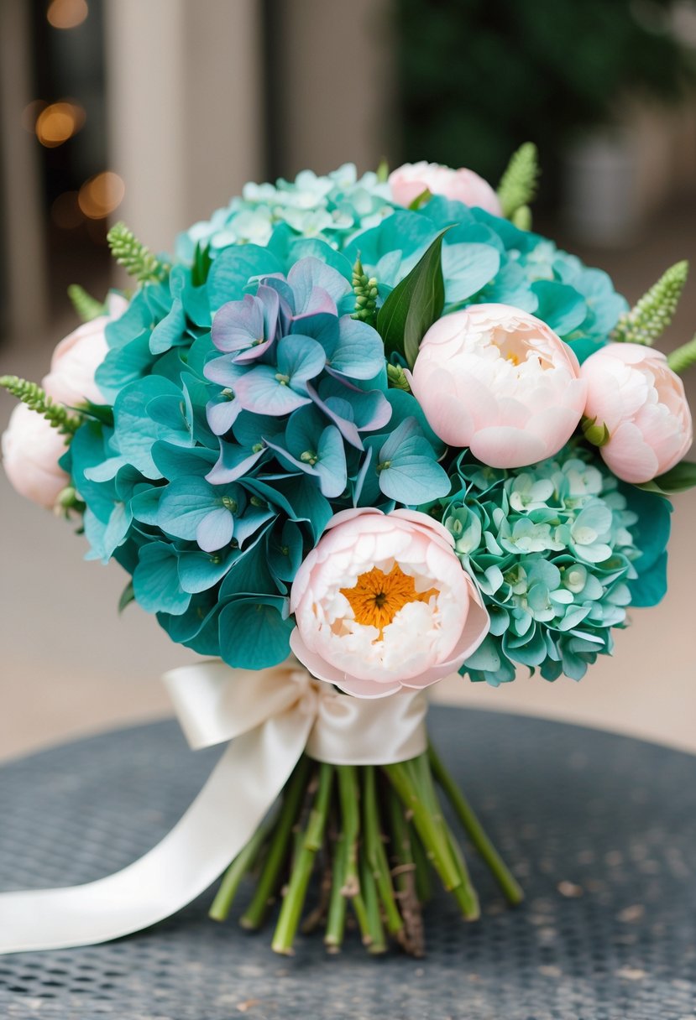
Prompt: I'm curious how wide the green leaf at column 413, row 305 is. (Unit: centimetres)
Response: 2.0 centimetres.

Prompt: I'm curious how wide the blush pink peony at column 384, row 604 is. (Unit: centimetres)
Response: 6.7 centimetres.

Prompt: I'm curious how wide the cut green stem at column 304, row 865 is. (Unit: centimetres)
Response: 0.8 centimetres.

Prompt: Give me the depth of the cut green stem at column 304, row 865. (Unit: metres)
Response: 0.734 metres.

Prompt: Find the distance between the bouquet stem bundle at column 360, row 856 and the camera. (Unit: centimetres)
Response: 74.8 centimetres.

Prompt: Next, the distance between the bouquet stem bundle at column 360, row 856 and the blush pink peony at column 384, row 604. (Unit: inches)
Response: 6.2 inches.

